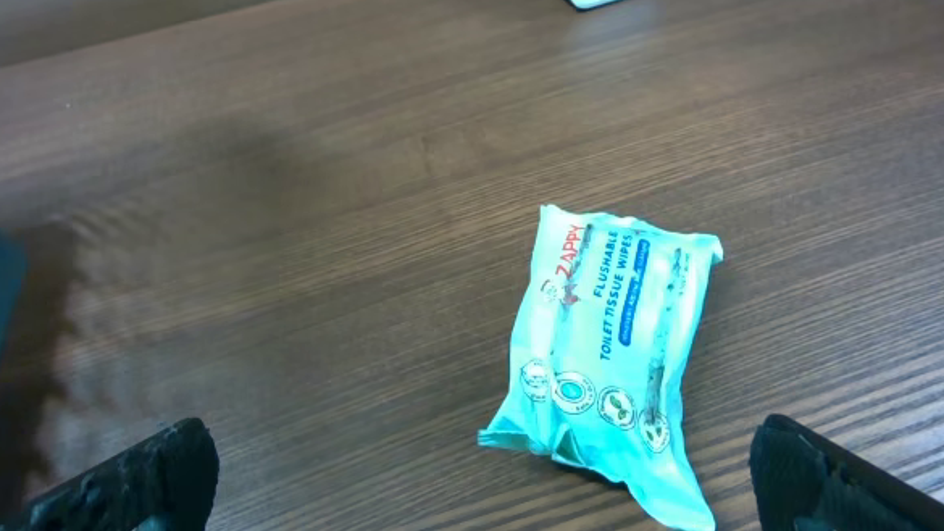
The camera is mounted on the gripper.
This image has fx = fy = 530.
Prompt: Does reaching the light blue wipes packet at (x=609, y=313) mean moving the hand left or right?
a) right b) left
Response: a

Prompt: what's the forward distance to the light blue wipes packet from the fingertips along the tool axis
a) 4 centimetres b) 6 centimetres c) 9 centimetres d) 2 centimetres
Response: c

